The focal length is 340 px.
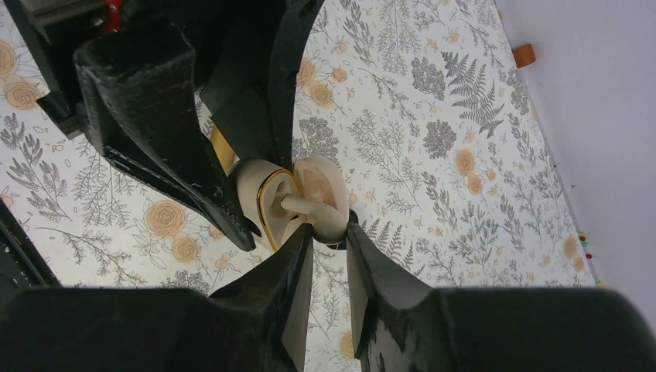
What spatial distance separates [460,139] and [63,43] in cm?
51.6

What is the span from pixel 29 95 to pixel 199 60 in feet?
1.04

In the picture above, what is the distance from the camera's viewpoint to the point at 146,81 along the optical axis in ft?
0.24

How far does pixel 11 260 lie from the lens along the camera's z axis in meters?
0.32

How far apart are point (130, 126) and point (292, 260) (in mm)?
55

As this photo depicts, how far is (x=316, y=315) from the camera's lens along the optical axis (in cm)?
43.1

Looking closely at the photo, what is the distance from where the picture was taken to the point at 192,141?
10.8 cm

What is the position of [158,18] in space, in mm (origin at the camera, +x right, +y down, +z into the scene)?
(-39, -39, 75)

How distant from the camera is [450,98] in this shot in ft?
1.68

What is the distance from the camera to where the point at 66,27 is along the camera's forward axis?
73 mm

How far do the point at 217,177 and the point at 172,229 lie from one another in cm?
28.1

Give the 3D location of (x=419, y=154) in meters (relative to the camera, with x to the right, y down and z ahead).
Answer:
(0.130, -0.052, 0.491)

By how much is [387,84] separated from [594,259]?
554mm

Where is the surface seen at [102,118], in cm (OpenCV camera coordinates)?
(-7.1, -2.2, 10.3)

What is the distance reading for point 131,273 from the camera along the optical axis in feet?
1.16

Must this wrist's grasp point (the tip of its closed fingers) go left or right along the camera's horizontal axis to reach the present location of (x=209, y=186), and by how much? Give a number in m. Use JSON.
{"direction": "left", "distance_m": 0.045}

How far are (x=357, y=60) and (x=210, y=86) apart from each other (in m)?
0.34

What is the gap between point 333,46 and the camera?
17.37 inches

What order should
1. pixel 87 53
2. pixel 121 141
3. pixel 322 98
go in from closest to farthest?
pixel 87 53 < pixel 121 141 < pixel 322 98

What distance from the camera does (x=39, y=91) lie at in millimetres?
326

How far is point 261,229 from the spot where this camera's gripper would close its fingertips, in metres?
0.03

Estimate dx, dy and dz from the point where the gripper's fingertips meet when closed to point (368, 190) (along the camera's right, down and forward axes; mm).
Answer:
(52, -18, 310)

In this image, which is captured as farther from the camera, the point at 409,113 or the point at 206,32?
the point at 409,113

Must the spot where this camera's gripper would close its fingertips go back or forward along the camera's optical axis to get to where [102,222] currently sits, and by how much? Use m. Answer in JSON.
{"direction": "forward", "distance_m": 0.196}

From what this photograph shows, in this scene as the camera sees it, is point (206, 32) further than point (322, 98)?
No

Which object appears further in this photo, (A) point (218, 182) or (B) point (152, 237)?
(B) point (152, 237)

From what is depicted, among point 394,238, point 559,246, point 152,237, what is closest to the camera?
point 152,237
